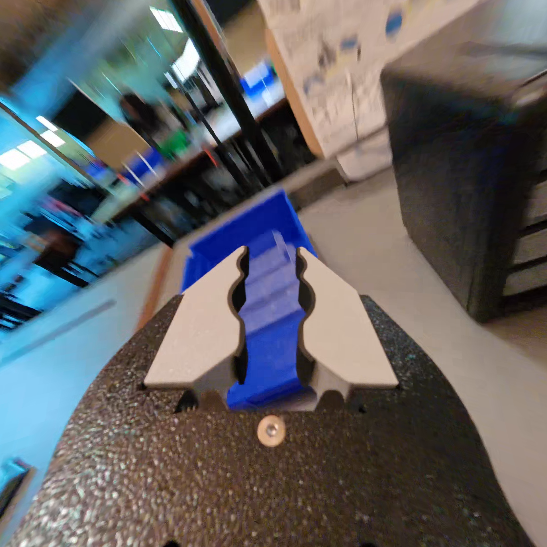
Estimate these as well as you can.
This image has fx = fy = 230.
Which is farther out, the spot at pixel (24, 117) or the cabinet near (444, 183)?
The spot at pixel (24, 117)
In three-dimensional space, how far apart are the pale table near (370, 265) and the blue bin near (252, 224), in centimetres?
22.1cm
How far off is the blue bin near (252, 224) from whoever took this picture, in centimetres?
43.2cm
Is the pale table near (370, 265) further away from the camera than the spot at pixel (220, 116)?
No
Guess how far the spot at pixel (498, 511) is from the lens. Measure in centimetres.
4.3cm
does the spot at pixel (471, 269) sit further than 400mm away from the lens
No
